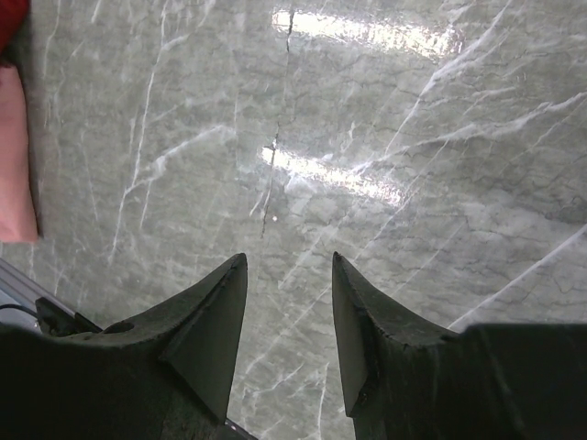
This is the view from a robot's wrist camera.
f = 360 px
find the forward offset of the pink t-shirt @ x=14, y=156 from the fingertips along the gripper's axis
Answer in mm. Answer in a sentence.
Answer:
It's 227 mm.
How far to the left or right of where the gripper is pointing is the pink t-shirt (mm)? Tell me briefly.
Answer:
320 mm to the left, more or less.
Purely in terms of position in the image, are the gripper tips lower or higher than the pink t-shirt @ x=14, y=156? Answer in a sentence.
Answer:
The gripper tips are lower in the image.
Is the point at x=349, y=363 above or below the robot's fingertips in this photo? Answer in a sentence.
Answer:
The point at x=349, y=363 appears below the robot's fingertips in the photo.
